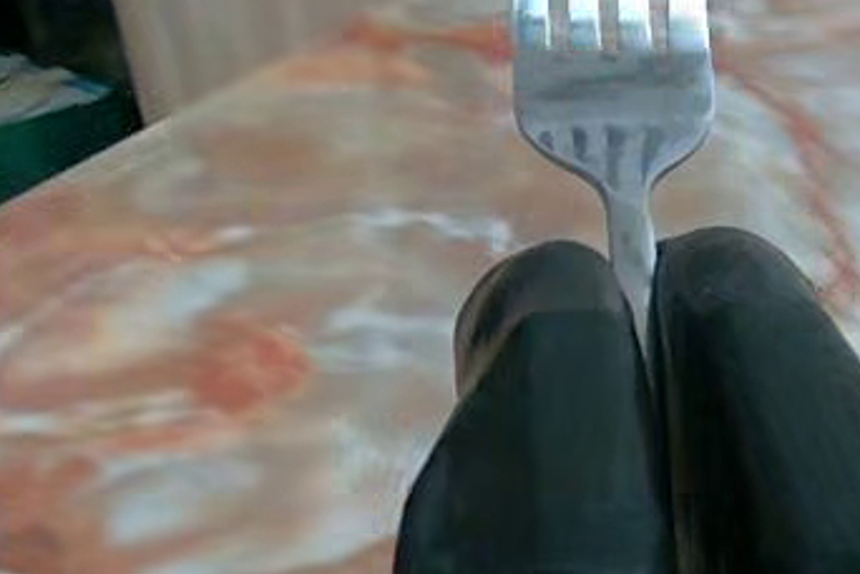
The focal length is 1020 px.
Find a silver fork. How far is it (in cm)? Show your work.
Location: (619, 114)
Edge pixels: (517, 59), (711, 53)
Span in pixels = √((711 - 517)² + (59 - 53)²) = 194 px
Real span ≈ 2.4 cm
Distance = focal length · real span / span in pixels = 1020 · 2.4 / 194 = 12.6 cm
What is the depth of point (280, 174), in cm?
42.0
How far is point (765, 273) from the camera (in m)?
0.087
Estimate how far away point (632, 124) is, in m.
0.118
